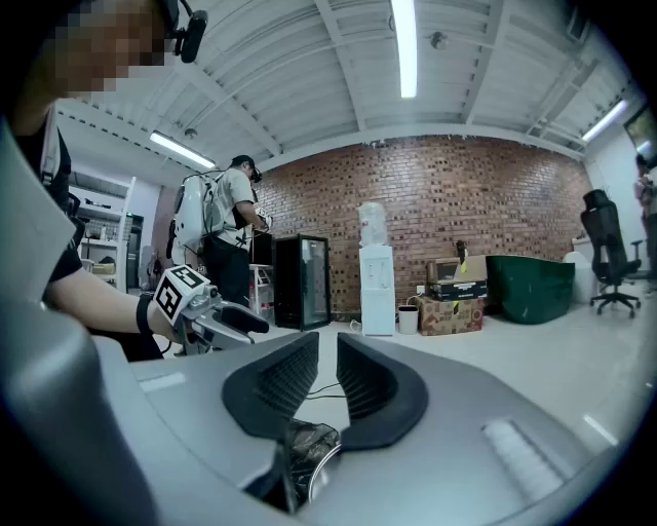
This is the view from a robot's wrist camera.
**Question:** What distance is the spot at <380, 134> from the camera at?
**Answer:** Roughly 187 cm.

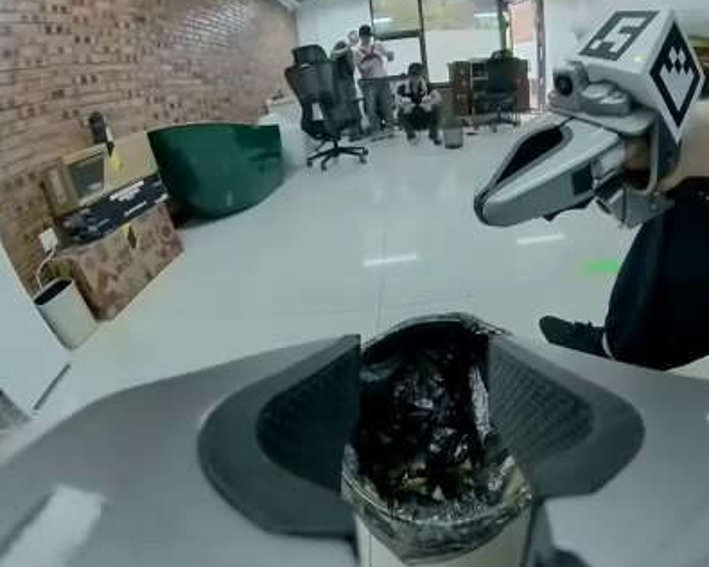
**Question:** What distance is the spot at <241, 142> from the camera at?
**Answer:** Roughly 169 cm.

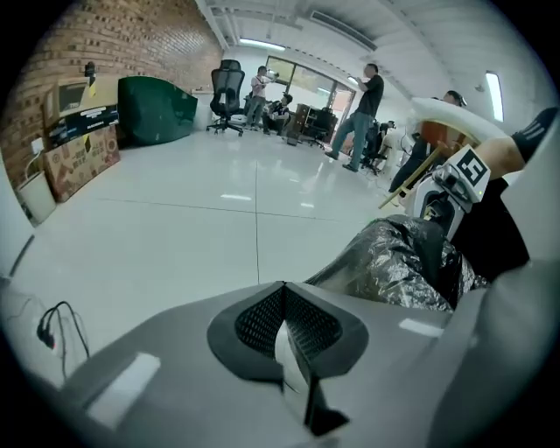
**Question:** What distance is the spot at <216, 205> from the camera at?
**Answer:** Roughly 52 cm.

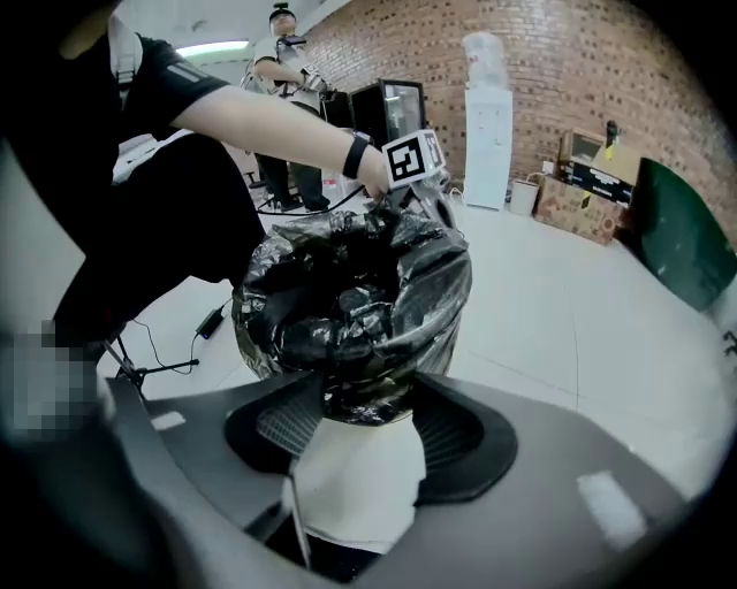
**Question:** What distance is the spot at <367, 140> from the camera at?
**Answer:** Roughly 25 cm.

